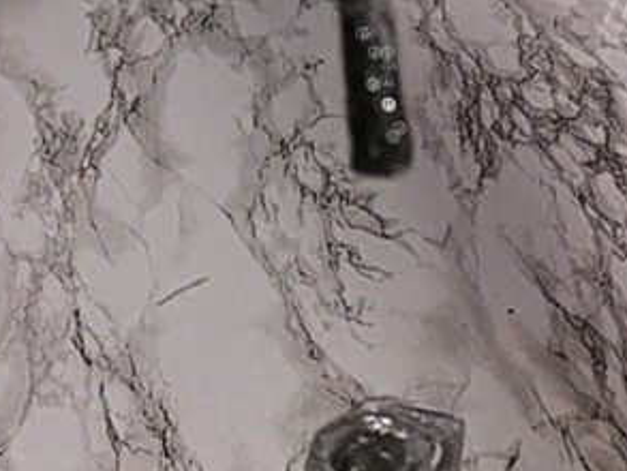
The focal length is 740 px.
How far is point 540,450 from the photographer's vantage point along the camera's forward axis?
1.013ft

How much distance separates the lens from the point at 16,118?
40.3 cm

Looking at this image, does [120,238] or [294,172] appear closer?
[120,238]

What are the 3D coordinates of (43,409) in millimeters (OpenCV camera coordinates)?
(-115, 75, 296)

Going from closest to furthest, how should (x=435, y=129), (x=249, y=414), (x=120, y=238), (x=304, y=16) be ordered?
(x=249, y=414) < (x=120, y=238) < (x=435, y=129) < (x=304, y=16)

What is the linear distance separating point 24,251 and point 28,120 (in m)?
0.10

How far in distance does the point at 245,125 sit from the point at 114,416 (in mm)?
190

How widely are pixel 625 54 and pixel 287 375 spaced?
1.232 ft

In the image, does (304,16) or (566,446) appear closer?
(566,446)

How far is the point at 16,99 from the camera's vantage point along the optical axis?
0.41 m

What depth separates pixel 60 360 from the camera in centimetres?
31.2

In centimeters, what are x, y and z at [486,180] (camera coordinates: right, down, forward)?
(9.9, -3.1, 41.3)

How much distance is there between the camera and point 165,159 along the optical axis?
39.6cm

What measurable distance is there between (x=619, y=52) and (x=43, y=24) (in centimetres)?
42.2

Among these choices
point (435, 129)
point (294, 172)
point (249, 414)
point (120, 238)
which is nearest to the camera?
point (249, 414)

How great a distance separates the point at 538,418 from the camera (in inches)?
12.56

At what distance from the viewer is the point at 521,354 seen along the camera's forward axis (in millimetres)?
340

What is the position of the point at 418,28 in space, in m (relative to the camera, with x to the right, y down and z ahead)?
(0.073, -0.145, 0.503)

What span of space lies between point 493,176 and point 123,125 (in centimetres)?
21.4

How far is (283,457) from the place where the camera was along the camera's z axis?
11.70 inches

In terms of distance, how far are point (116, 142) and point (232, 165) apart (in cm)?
6.7

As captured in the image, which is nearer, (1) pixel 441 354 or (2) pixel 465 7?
(1) pixel 441 354

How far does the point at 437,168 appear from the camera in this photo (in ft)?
1.36
